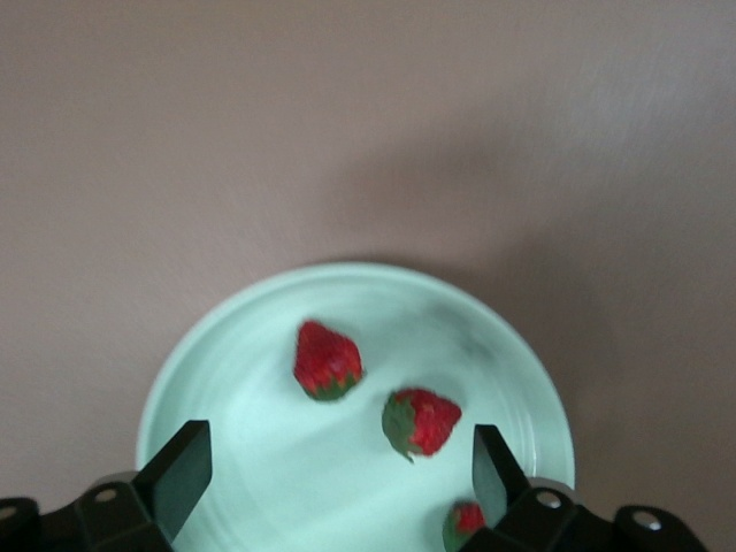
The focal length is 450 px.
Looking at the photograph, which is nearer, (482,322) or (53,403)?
(482,322)

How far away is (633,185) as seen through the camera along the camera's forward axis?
21.2 centimetres

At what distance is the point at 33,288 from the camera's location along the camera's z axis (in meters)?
0.22

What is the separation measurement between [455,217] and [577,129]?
0.07 metres

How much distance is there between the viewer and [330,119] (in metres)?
0.21

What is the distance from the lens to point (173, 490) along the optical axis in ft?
0.40

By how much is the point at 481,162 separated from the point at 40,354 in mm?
242

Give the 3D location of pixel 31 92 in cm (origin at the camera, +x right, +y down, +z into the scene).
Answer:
(-16.4, -9.1, 21.3)

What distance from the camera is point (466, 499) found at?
222 millimetres

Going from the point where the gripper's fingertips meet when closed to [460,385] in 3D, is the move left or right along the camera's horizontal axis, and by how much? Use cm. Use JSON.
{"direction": "right", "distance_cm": 5.3}

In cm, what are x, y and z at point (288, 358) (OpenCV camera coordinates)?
(-4.1, 3.8, 21.7)

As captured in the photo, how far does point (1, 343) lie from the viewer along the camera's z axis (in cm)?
22.6

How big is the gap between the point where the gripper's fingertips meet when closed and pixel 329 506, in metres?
0.08

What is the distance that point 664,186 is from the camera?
211 millimetres

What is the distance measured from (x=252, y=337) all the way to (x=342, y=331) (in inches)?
1.68

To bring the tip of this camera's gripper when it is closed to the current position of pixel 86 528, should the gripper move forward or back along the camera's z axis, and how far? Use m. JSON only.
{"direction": "back", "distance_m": 0.071}

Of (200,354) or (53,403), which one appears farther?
(53,403)

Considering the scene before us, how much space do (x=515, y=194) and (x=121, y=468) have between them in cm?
24.6

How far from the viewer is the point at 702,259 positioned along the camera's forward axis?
0.21 m

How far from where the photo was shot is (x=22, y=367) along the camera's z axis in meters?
0.23

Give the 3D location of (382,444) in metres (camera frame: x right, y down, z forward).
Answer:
(0.005, 0.082, 0.222)

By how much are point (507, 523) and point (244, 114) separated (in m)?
0.20

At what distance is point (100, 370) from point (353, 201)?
156 mm

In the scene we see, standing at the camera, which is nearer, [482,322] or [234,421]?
[482,322]

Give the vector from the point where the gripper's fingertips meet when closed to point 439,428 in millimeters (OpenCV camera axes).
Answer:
(41, 3, 34)
